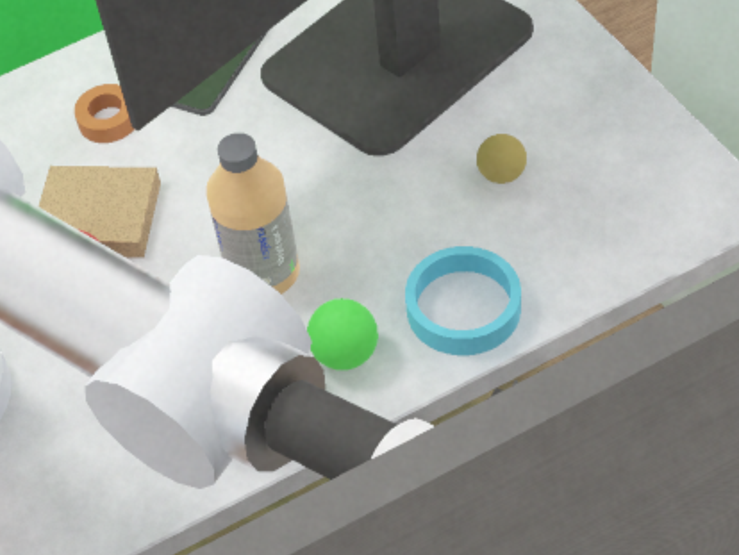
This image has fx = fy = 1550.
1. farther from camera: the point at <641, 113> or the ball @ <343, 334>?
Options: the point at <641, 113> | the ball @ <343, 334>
the point at <641, 113>
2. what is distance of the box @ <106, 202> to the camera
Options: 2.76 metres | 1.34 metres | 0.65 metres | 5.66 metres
1.34 metres
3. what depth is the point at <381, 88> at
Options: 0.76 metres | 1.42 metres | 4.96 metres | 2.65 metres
1.42 metres
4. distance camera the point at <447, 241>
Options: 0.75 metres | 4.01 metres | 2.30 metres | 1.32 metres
1.32 metres
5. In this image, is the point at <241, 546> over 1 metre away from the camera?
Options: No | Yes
No
